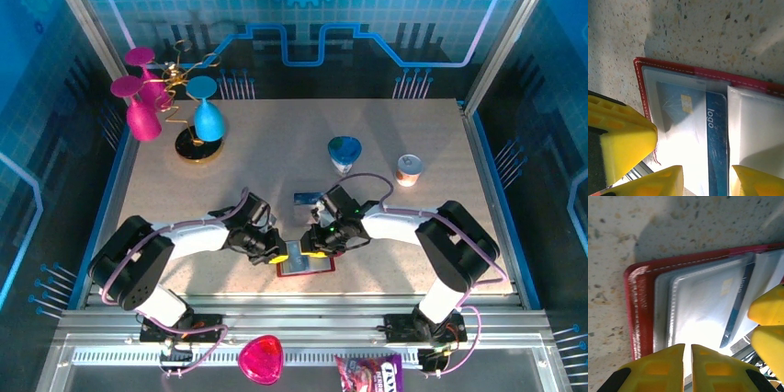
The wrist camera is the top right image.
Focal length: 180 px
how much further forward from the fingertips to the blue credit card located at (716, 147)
12 millimeters
